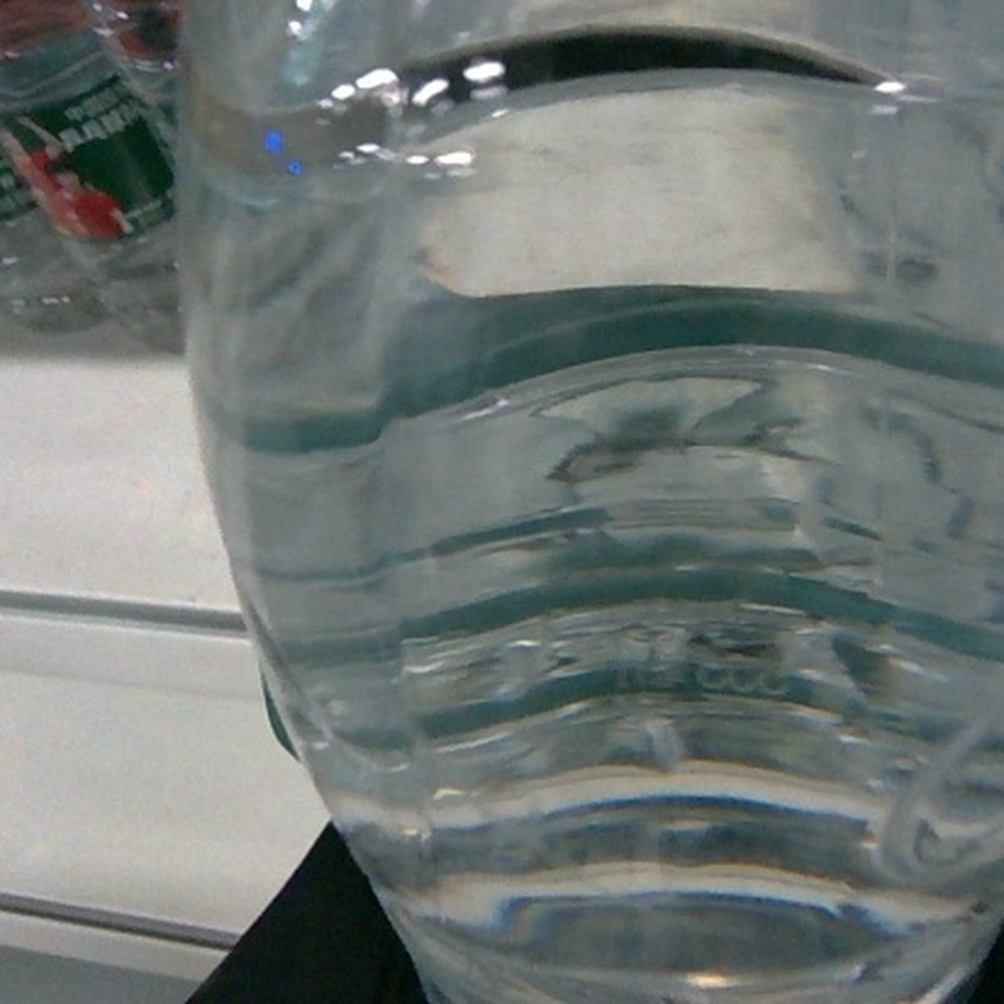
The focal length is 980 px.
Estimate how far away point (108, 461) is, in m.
0.37
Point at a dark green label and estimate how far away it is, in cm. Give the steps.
Position in the image: (91, 157)
Opposite edges: (69, 102), (118, 237)
Size in pixels = √((118 - 69)² + (237 - 102)²) = 144 px
Physical size ≈ 5.0 cm
Depth = focal length × physical size / size in pixels = 980 × 5.0 / 144 = 34.0 cm
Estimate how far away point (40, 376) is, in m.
0.41
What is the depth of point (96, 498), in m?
0.35
